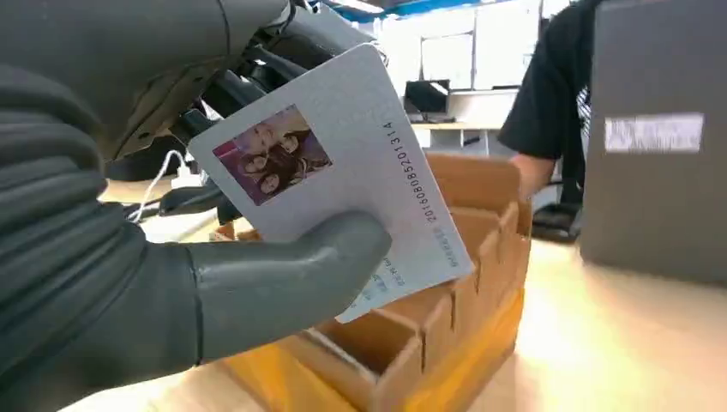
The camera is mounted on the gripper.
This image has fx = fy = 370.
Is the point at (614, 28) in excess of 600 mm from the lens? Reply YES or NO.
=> NO
